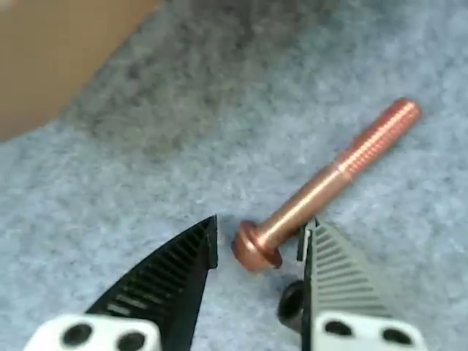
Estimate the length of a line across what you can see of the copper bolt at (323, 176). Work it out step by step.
True size ≈ 7.7 cm
Edge pixels: (242, 264), (397, 99)
Size in the image = √((397 - 242)² + (264 - 99)²) = 226 px
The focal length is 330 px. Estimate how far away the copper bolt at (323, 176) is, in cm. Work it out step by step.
Depth = focal length · true size / size in the image = 330 · 7.7 / 226 = 11.2 cm
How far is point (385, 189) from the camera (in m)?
0.119
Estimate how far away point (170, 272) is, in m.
0.097
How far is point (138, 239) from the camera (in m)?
0.131
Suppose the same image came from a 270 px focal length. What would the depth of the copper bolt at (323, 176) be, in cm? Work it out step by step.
Depth = focal length · true size / size in the image = 270 · 7.7 / 226 = 9.2 cm
